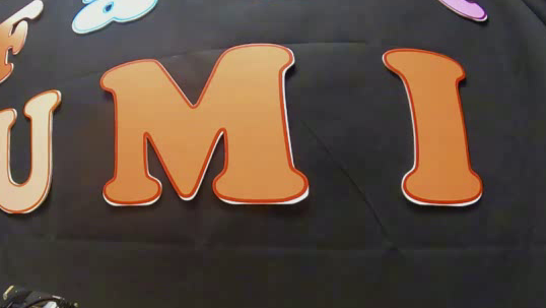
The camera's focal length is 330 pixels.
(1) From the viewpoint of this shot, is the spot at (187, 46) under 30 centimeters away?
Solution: No.
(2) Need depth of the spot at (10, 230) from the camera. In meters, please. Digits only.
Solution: 0.554
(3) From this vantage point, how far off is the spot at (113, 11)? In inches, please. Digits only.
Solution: 25.5
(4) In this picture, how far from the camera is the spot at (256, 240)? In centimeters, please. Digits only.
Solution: 48.7
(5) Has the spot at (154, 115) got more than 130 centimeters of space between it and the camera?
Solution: No.
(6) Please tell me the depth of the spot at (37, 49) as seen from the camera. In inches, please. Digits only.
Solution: 26.2
